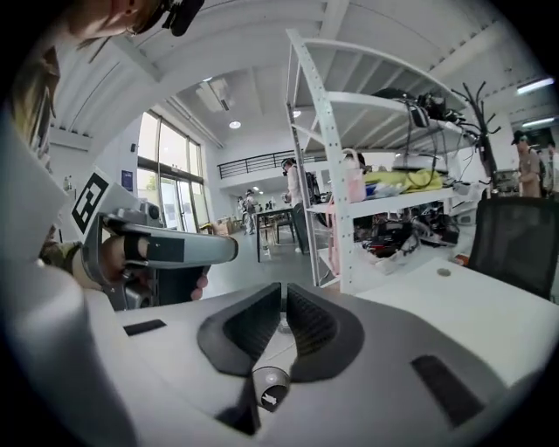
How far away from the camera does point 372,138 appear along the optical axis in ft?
2.445

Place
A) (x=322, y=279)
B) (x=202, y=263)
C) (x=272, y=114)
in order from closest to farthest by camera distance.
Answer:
(x=202, y=263) → (x=322, y=279) → (x=272, y=114)

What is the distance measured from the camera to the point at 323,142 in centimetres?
43.5

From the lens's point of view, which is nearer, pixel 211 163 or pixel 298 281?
pixel 298 281

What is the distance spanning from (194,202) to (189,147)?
7.784ft

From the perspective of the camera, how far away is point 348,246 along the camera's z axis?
0.417 meters

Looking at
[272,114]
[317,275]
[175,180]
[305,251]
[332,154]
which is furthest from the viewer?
[272,114]

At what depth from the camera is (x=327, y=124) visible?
14.76 inches

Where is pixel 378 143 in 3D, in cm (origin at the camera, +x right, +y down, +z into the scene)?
(76.4, -59.5, 83.1)

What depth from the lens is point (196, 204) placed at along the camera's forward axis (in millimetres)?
4738

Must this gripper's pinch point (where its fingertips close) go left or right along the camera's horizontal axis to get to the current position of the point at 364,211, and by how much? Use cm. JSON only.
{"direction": "right", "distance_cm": 28.2}

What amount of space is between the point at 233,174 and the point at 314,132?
6391 mm

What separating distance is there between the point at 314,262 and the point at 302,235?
0.934 metres

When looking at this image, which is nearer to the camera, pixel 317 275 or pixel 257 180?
pixel 317 275

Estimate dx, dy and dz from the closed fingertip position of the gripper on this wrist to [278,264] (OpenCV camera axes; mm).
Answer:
(-56, 580, 1605)

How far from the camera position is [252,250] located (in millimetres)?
2548

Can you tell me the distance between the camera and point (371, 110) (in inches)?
15.94

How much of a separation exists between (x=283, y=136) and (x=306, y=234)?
5544 millimetres

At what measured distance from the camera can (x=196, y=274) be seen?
12.3 cm

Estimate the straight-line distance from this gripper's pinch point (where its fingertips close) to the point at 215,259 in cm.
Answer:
5.6

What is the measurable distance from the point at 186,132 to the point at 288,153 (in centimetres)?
452.1

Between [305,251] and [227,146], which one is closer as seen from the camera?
[305,251]

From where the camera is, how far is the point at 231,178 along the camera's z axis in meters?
6.130

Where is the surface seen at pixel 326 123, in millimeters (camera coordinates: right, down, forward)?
(145, -317, 375)

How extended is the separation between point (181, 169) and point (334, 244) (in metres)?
5.513

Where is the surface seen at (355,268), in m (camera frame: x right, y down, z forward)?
(0.392, 0.275, 0.639)

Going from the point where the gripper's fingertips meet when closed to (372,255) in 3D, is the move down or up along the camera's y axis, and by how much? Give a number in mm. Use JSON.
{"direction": "down", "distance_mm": 162}
